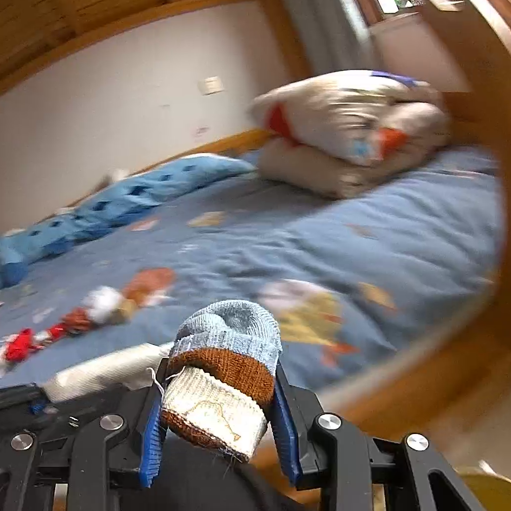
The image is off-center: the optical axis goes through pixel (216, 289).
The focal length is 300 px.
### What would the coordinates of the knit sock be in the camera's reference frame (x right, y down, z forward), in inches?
0.1, 0.8, 3.7

